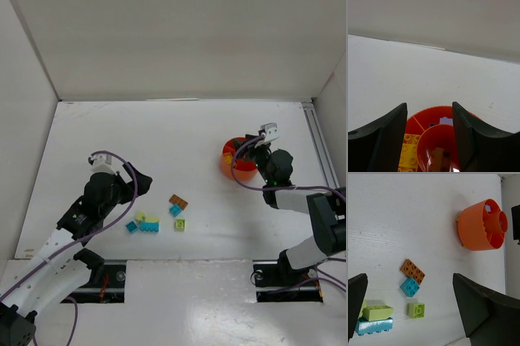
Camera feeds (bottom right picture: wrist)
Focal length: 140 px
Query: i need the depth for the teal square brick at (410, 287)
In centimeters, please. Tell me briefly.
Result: I'd estimate 31.5 cm.
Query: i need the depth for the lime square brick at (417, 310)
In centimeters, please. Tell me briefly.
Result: I'd estimate 32.1 cm.
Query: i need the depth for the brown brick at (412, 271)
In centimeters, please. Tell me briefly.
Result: I'd estimate 33.4 cm.
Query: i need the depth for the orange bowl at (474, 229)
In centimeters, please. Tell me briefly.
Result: I'd estimate 39.6 cm.
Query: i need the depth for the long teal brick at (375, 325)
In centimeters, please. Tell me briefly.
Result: I'd estimate 25.1 cm.
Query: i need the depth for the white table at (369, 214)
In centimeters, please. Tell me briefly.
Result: I'd estimate 28.8 cm.
